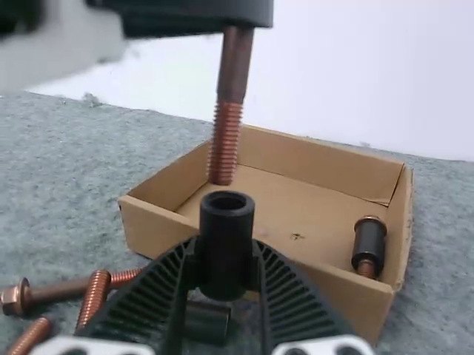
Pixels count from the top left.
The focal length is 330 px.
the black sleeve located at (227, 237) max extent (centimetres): 4
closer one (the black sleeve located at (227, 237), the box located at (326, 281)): black sleeve
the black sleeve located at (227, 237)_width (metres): 0.02
